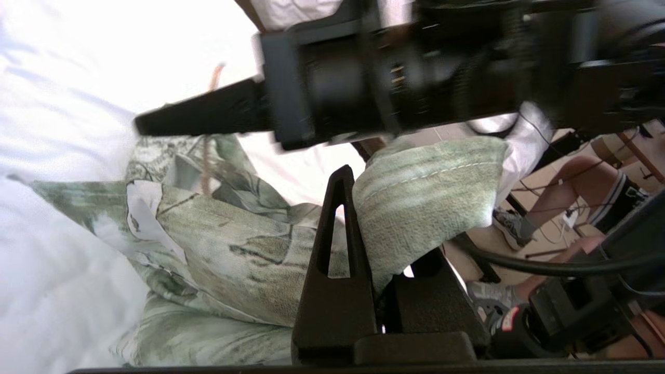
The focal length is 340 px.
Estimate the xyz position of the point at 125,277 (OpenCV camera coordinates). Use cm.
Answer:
(-21.6, 9.3, 35.0)

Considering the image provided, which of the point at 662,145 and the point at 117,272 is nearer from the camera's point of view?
the point at 117,272

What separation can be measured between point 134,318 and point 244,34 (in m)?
0.498

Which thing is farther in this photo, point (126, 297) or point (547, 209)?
point (547, 209)

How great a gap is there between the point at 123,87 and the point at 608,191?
1.637 meters

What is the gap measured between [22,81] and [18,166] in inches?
4.49

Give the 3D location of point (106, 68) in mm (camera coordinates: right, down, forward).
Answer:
(-301, -161, 448)

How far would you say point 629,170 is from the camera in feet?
4.396

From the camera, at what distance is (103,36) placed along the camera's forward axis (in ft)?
1.529

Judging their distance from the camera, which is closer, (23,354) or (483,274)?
(23,354)

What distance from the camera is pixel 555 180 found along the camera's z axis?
57.93 inches

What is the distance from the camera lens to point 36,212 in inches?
13.38

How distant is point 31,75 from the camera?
39.9 cm

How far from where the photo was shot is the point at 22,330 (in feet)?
0.969

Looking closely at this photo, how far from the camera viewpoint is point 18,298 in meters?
0.304

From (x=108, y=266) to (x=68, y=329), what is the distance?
0.064m

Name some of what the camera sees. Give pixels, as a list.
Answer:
- thin strand (205, 183)

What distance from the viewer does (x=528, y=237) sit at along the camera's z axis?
1.613 m
